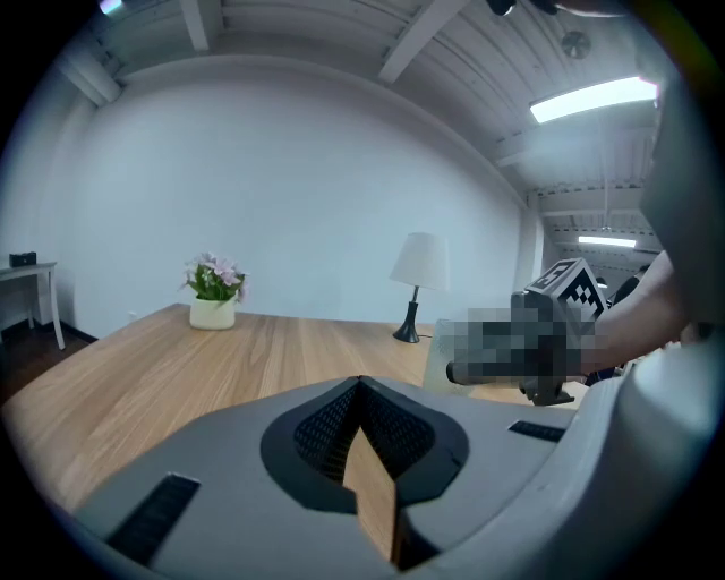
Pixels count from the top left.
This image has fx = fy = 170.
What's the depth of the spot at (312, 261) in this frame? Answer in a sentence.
I'd say 1.13 m.
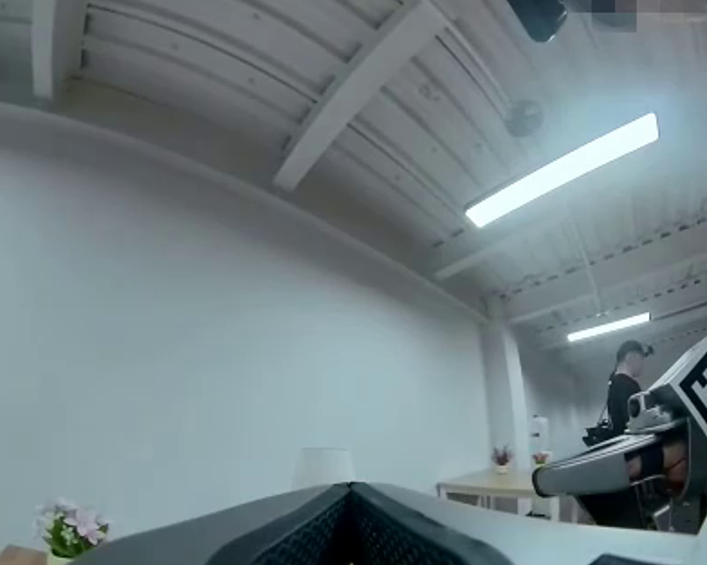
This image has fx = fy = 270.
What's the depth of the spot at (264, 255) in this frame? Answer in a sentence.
I'd say 1.61 m.
